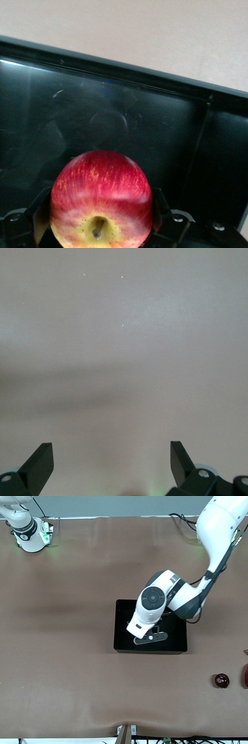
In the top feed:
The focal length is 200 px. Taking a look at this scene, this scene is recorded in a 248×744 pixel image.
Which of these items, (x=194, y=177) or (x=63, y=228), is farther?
(x=194, y=177)

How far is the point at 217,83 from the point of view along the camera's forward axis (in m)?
0.244

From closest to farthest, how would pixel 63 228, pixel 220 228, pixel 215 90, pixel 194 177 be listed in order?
pixel 220 228, pixel 63 228, pixel 215 90, pixel 194 177

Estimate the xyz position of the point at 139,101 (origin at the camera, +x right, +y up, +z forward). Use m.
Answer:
(0.019, 0.027, 0.241)

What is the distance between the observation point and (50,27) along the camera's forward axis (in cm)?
22.1

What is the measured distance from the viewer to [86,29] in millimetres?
224

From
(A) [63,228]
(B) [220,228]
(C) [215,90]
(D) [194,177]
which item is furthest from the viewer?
(D) [194,177]

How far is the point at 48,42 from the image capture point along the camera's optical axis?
8.83 inches

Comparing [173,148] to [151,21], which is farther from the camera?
[173,148]

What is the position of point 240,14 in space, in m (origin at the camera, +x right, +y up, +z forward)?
(0.130, 0.122, 0.229)

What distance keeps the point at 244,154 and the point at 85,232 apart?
0.511 feet

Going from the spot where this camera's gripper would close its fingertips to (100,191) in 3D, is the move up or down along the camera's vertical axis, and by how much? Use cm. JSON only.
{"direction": "up", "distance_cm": 2.4}

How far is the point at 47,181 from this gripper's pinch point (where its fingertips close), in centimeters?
12.4

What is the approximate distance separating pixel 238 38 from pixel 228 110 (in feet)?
0.283

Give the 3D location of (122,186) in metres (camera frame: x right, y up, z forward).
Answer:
(-0.001, -0.038, 0.122)

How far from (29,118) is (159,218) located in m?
0.190

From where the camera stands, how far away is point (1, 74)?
0.226 m

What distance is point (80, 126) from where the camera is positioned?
244 mm

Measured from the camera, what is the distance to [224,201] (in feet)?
0.656

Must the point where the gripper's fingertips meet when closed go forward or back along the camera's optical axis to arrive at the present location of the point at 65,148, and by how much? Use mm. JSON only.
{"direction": "forward", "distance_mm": 86}

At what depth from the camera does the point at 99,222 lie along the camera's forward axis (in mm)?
126

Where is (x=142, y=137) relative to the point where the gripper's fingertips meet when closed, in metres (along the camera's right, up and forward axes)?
(0.041, 0.047, 0.087)

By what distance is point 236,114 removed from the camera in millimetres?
208

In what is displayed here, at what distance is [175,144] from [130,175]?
138 mm

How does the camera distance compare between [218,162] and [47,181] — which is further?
[47,181]

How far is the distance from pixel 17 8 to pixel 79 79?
10.2 centimetres

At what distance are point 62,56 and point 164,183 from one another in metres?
0.199
